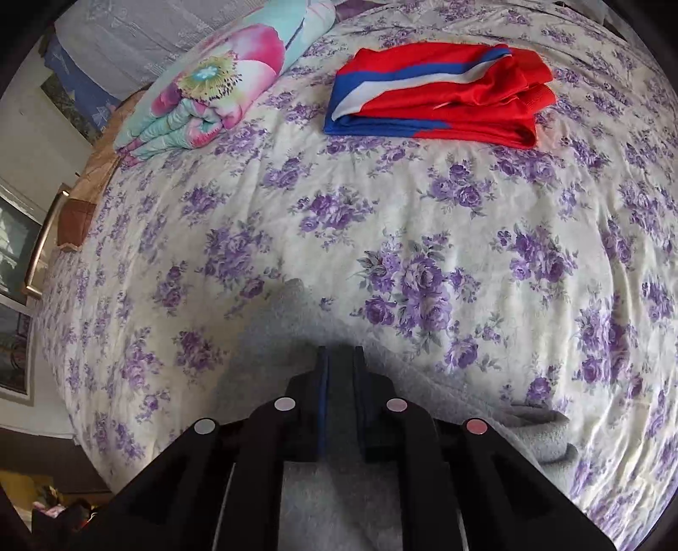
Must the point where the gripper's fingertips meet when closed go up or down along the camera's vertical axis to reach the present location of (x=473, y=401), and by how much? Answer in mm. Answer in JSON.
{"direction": "down", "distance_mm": 27}

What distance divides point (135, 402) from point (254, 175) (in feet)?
0.89

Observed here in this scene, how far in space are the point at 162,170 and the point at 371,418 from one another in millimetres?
457

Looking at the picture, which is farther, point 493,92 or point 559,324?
point 493,92

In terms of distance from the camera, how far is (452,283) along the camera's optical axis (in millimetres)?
154

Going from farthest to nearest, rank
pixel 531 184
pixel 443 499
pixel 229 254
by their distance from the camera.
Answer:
pixel 229 254 > pixel 531 184 > pixel 443 499

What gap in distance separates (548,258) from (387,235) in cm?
11.9

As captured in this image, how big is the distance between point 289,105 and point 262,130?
5.1 cm

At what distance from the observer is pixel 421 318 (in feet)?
0.51

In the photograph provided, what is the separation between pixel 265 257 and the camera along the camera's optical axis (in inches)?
8.16

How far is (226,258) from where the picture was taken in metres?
0.22

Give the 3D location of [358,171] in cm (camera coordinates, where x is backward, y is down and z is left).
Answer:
(-20.8, -10.1, -1.5)

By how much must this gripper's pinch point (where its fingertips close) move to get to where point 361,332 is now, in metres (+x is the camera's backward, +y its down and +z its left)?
(-0.035, -0.009, -0.012)

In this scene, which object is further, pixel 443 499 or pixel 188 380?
pixel 188 380

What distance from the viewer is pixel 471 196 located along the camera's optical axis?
168 millimetres

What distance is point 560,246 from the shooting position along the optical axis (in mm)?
134

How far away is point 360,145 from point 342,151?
0.061ft

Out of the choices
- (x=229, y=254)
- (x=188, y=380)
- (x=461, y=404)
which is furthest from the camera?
(x=229, y=254)

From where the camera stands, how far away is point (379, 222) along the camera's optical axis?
185mm

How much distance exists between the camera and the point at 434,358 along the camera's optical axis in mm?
143

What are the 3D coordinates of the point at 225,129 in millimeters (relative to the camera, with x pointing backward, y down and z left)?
(-283, -217, 157)

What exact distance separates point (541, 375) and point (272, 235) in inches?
8.81

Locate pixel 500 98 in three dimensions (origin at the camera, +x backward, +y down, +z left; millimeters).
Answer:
(-154, -171, -144)

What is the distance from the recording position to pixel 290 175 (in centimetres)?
23.1

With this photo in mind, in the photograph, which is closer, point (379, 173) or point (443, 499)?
point (443, 499)

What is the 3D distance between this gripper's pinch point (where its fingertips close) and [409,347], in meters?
0.05

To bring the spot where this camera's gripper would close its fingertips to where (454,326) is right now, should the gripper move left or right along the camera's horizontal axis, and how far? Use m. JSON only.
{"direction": "right", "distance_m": 0.068}
